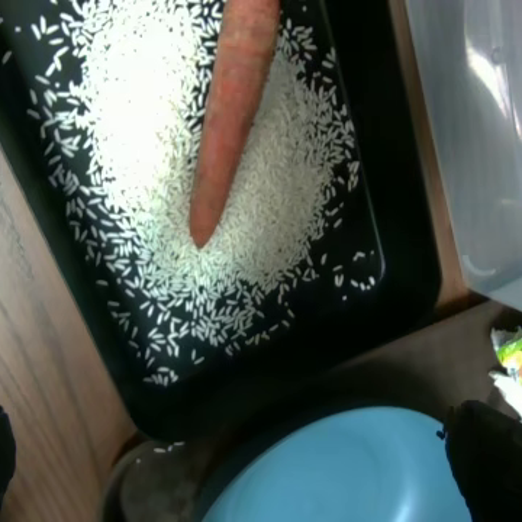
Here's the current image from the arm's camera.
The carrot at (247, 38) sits 18.1 cm from the gripper's fingertips.
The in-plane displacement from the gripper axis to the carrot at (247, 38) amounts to 1.0 cm to the right and 7.0 cm up.
